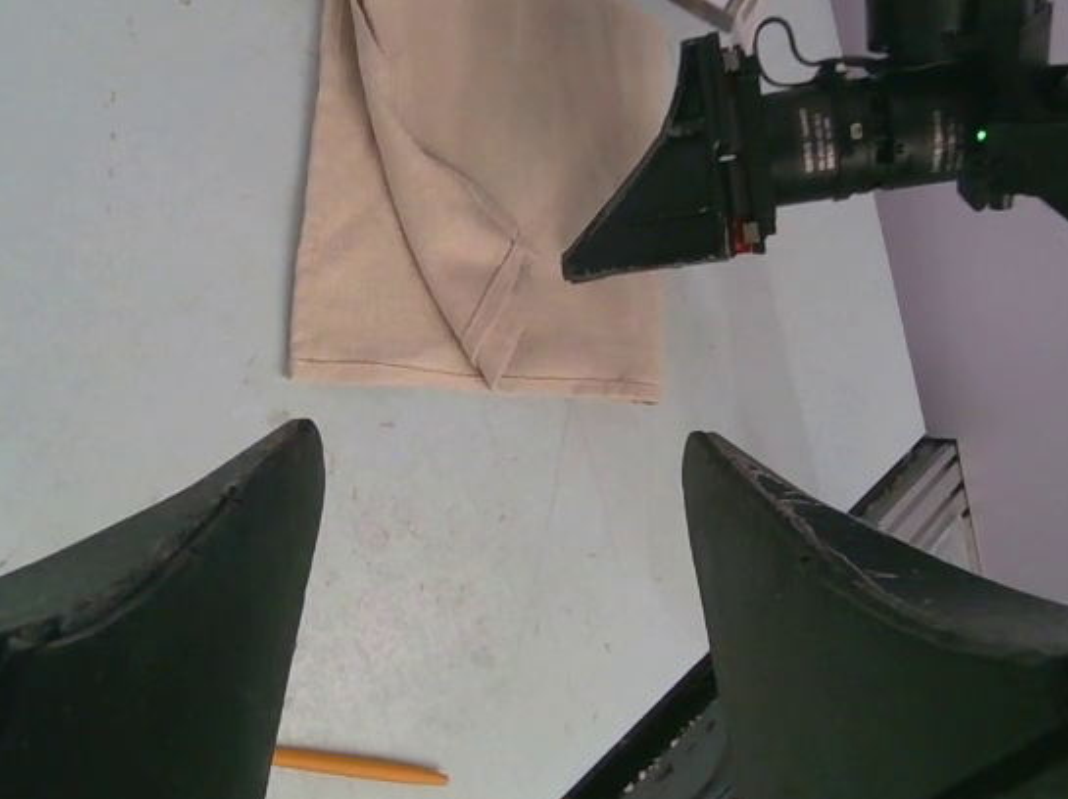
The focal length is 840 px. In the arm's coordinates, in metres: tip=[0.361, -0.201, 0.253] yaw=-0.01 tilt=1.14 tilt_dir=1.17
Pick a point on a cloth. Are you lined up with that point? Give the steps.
Cloth: pixel (492, 63)
Where the gripper would land if it went straight down: (112, 444)
Error right in the picture ≈ 0.189 m
Error up in the picture ≈ 0.212 m
Picture right, in the arm's axes = (cos(yaw), sin(yaw)) = (cos(-0.01), sin(-0.01)) = (1.000, -0.010)
Picture up, in the arm's axes = (-sin(yaw), cos(yaw)) = (0.010, 1.000)
Move = error right * picture right + error up * picture up = 0.189 * (1.000, -0.010) + 0.212 * (0.010, 1.000) = (0.191, 0.210) m
Target = tip + move = (0.361, -0.201) + (0.191, 0.210) = (0.552, 0.009) m
Length of the move = sqrt(0.191^2 + 0.210^2) = 0.284 m
Lined up (within 0.02 m)? 0.284 >= 0.02, so no
